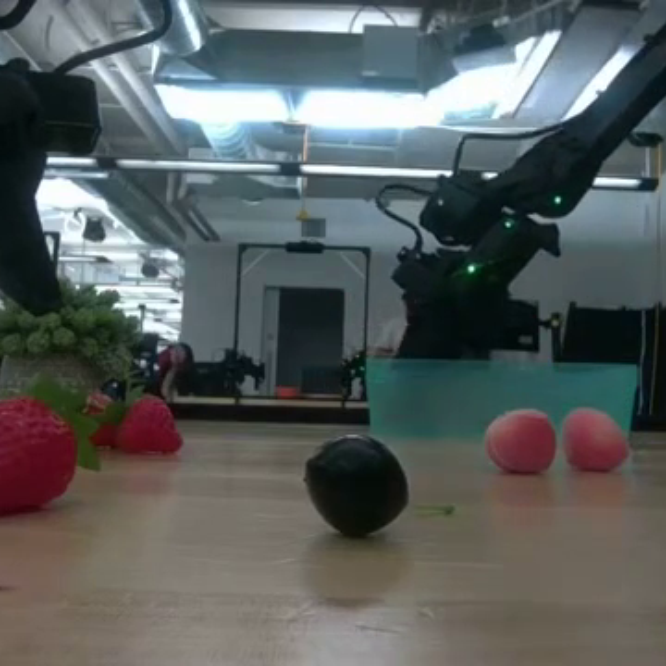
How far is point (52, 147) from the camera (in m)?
0.39
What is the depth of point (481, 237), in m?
0.63
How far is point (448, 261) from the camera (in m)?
0.64
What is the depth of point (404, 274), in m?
0.58
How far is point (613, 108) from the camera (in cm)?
56.4
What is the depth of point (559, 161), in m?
0.58
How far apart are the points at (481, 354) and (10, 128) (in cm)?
51.0
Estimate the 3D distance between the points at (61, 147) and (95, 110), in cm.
4.3
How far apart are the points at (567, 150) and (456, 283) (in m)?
0.17
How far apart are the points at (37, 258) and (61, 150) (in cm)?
10.0
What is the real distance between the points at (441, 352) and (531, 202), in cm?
18.0
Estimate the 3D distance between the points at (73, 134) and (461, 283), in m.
0.38
